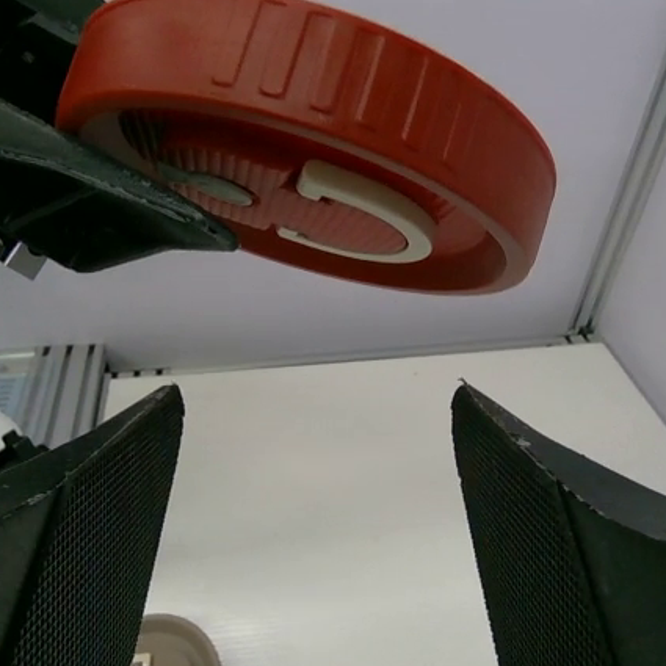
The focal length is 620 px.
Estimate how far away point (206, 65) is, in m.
0.10
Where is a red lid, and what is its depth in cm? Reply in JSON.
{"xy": [243, 74], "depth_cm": 9.7}
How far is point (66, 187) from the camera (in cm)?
15.1
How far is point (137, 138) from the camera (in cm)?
13.7
